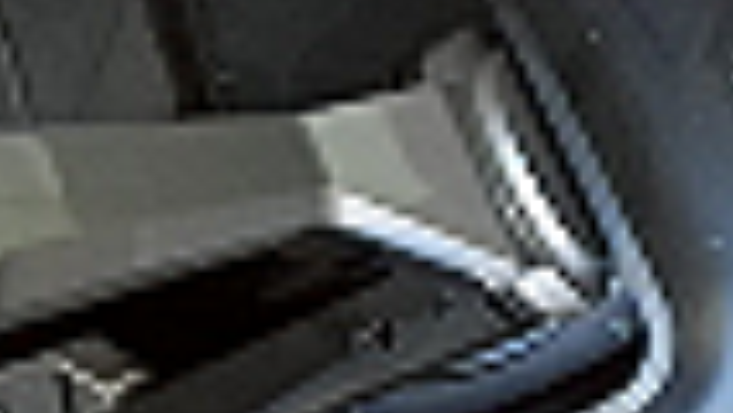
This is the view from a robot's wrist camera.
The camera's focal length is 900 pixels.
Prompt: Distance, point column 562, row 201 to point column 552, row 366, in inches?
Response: 4.7 in.

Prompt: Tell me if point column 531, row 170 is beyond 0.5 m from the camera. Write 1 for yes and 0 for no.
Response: 0

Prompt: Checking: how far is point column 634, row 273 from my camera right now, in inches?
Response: 14.5 in.

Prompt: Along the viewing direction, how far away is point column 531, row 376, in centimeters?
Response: 44.4 cm.

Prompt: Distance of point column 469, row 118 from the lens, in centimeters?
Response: 33.0 cm.

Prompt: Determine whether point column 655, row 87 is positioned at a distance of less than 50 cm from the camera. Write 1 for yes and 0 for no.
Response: 1

